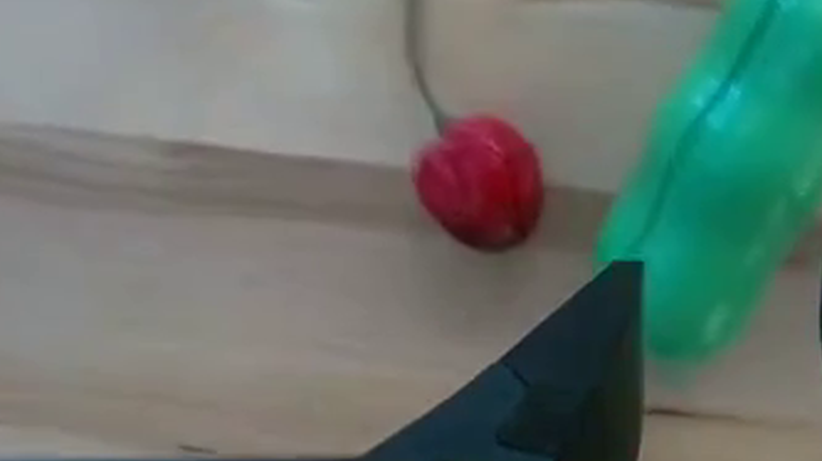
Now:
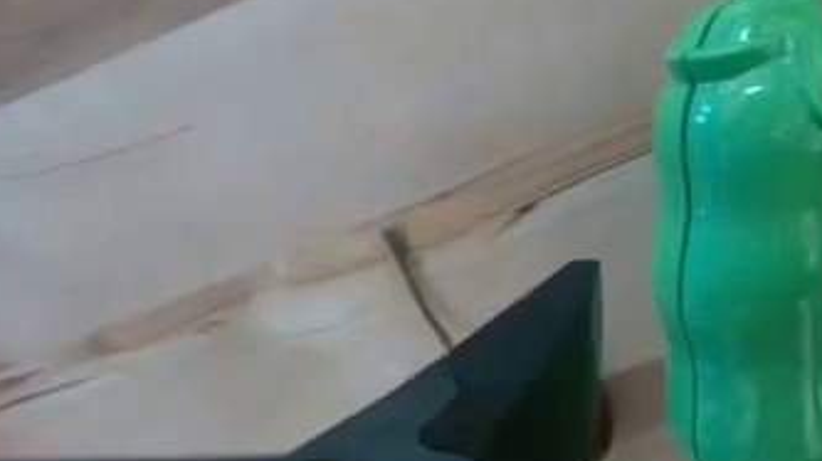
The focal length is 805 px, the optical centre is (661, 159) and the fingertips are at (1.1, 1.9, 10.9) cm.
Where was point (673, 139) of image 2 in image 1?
[751, 8]
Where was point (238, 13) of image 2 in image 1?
out of view
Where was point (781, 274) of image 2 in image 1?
[771, 181]
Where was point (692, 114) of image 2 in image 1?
out of view
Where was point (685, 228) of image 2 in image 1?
[714, 96]
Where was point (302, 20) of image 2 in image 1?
out of view
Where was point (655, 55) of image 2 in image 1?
out of view
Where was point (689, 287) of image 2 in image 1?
[696, 148]
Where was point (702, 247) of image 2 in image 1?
[723, 122]
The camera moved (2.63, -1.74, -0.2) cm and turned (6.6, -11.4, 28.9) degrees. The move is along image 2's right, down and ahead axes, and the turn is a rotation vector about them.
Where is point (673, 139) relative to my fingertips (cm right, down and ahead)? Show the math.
Match in image 1: (751, 8)
Lens distortion: small
With the camera's turn undone = (751, 8) rotated by (-6.6, 11.4, -28.9) degrees = (845, 30)
Parallax in x = 845 - 673 = 172 px
Pixels from centre = 845 - 661 = 184 px
Depth = (focal length · move right - pixels from centre · move ahead) / parallax = (805 · 2.63 - 184 · (-0.2)) / 172 = (2117.15 - (-36.8)) / 172 = 2153.95 / 172 = 12.5 cm
Right of the camera = (x - centre x) · depth / focal length = (673 - 661) · 12.5 / 805 = 0.2 cm
Down from the camera = (y - centre y) · depth / focal length = (139 - 159) · 12.5 / 805 = -0.3 cm
From the fingertips = (right, down, depth) - fingertips = (0.2, -0.3, 12.5) - (1.1, 1.9, 10.9) = (-0.9, -2.2, 1.6) cm
Is that point where the fingertips would close? no
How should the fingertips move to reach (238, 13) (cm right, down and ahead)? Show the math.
Match in image 1: out of view, so can't triangulate
Depth by eye ≈ 14.2 cm
Right of the camera = (x - centre x) · depth / focal length = (238 - 661) · 14.2 / 805 = -7.5 cm
Down from the camera = (y - centre y) · depth / focal length = (13 - 159) · 14.2 / 805 = -2.6 cm
From the fingertips = (right, down, depth) - fingertips = (-7.5, -2.6, 14.2) - (1.1, 1.9, 10.9) = (-8.6, -4.5, 3.3) cm
Is that point where the fingertips would close? no
